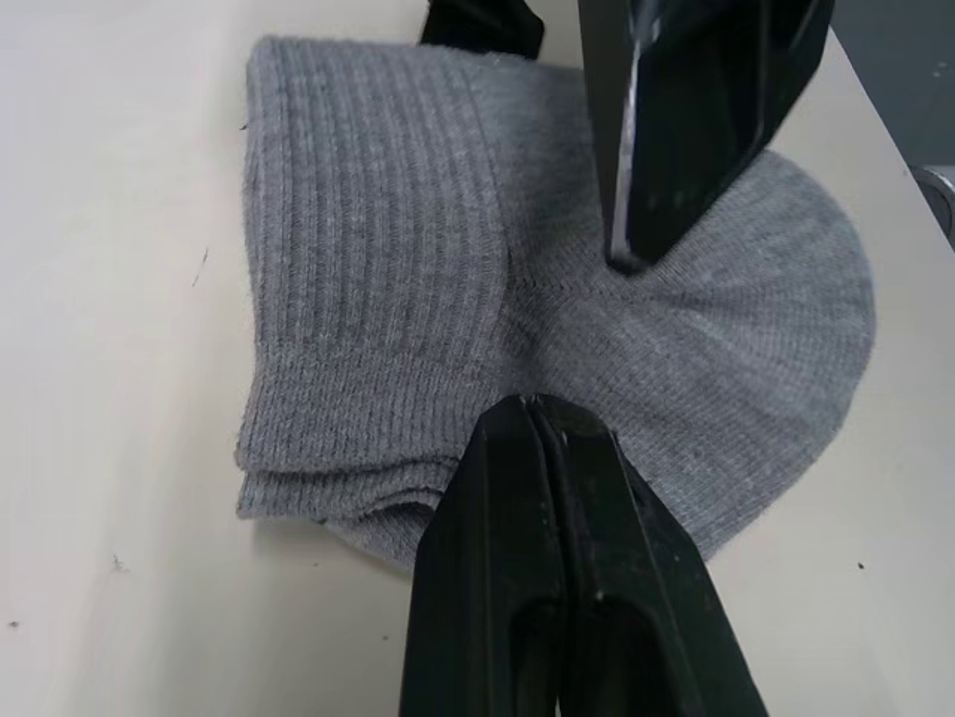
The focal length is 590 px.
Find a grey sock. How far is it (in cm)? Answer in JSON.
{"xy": [433, 283], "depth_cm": 10.0}
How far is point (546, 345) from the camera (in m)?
0.100
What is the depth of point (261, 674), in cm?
8.6
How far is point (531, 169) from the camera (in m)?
0.110
